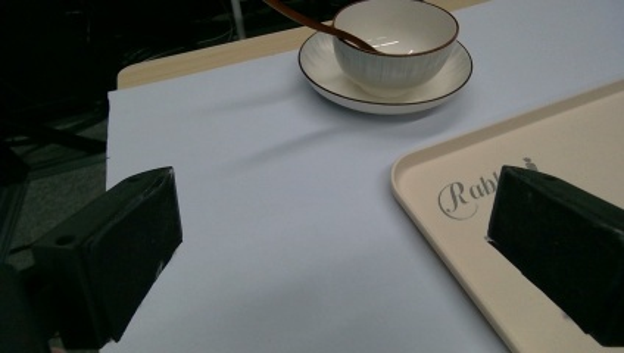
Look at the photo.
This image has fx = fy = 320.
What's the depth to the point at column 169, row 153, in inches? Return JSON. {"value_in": 11.4}
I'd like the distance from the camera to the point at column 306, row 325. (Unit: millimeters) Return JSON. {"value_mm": 192}
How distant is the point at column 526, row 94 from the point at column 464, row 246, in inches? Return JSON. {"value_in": 8.6}
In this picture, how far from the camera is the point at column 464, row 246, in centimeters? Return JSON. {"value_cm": 22.1}
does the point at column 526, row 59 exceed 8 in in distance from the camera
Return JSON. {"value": true}
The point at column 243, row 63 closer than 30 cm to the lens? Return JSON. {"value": false}
